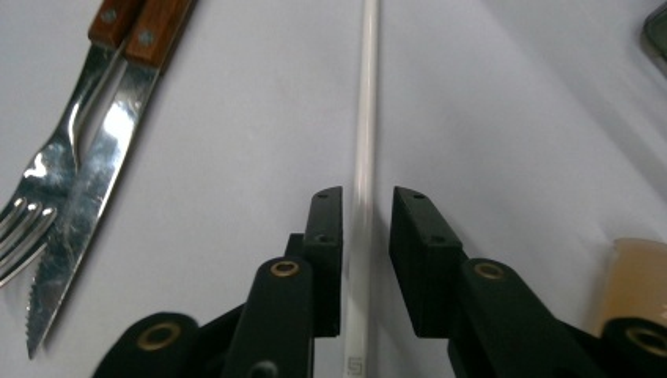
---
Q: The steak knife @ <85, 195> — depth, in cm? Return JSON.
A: {"value_cm": 12.4}
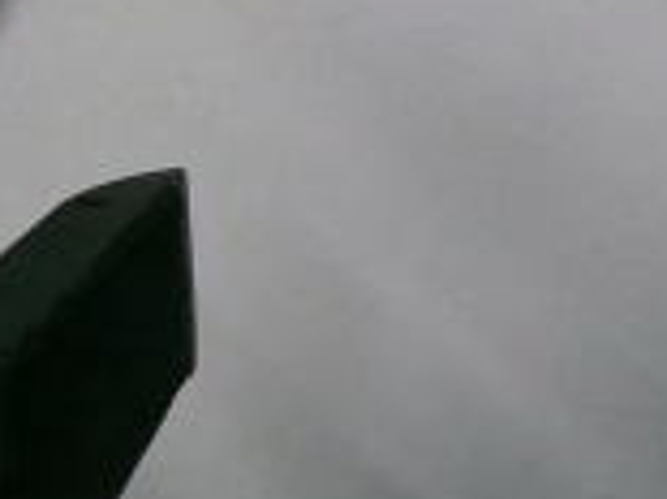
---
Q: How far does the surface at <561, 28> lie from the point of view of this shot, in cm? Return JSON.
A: {"value_cm": 16.0}
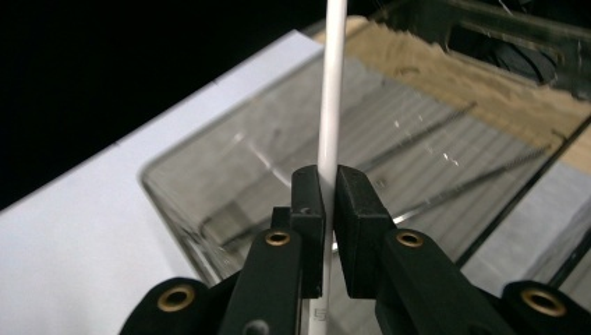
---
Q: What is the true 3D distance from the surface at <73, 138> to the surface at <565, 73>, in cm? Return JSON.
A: {"value_cm": 47.3}
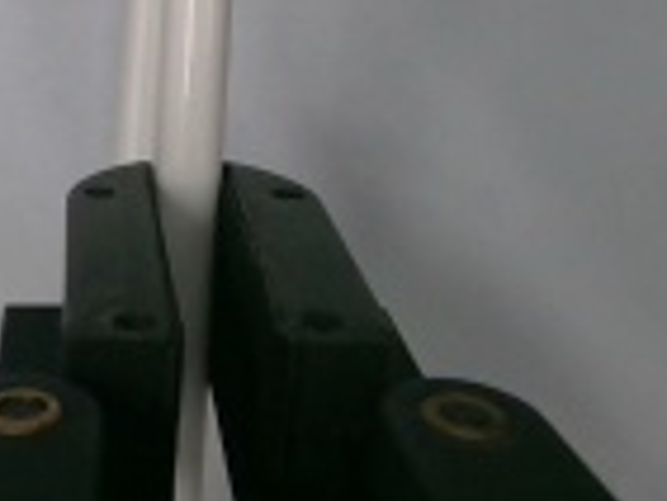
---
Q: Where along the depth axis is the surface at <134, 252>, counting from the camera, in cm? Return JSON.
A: {"value_cm": 8.5}
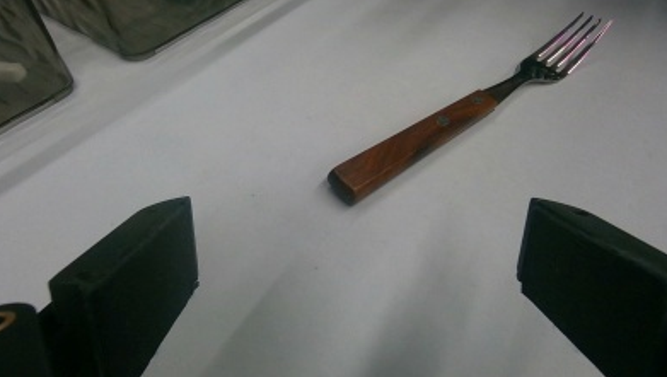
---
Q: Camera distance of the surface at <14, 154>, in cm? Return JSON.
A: {"value_cm": 15.1}
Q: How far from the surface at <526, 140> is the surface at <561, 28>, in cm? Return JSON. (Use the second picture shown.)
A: {"value_cm": 2.6}
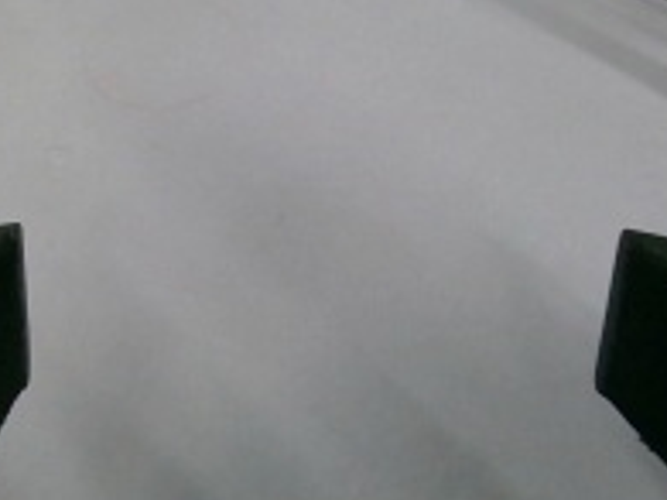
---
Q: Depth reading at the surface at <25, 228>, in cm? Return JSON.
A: {"value_cm": 14.4}
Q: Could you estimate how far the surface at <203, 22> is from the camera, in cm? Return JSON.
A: {"value_cm": 17.9}
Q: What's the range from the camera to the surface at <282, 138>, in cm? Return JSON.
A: {"value_cm": 16.0}
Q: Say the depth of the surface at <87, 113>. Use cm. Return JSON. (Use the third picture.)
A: {"value_cm": 36.5}
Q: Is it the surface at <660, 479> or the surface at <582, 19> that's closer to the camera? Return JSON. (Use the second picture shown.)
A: {"value": "surface at <660, 479>"}
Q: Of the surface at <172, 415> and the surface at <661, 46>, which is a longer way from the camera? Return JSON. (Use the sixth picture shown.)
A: {"value": "surface at <661, 46>"}
